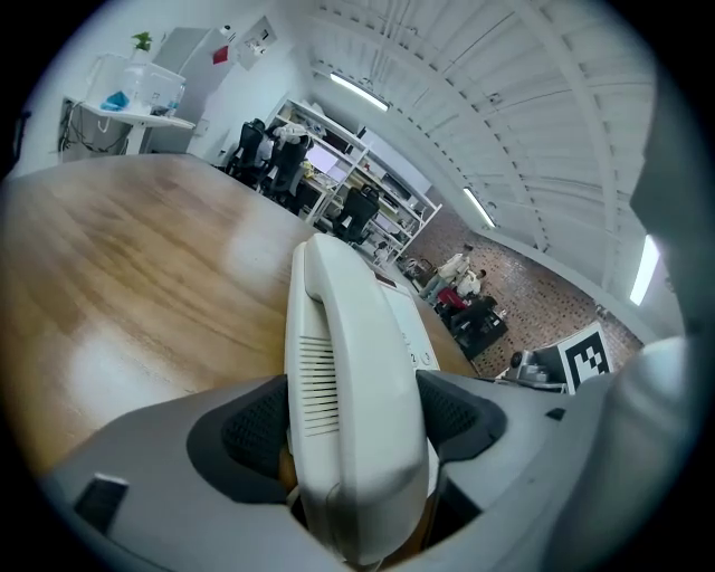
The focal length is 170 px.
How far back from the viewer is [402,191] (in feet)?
12.696

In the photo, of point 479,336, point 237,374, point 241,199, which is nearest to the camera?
point 237,374

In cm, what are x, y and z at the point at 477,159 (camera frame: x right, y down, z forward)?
(214.9, -221.6, 221.0)

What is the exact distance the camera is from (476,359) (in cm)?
259.8

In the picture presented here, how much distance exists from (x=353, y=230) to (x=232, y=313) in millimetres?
2295

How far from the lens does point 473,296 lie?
3.255 metres

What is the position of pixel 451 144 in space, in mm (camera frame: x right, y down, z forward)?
(1779, -2603, 2375)

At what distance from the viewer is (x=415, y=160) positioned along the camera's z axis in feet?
10.365

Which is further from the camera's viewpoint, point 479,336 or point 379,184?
point 379,184

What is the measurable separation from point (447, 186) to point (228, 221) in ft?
14.937

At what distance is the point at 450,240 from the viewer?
188.04 inches

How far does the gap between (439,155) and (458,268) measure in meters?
2.492

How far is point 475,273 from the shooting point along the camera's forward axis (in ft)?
11.729

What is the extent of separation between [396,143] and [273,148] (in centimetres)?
273.1

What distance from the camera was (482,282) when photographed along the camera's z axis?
331.7 centimetres

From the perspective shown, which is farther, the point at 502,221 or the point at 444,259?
the point at 444,259

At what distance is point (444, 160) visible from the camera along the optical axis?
295.2 centimetres

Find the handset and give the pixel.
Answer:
(348, 369)
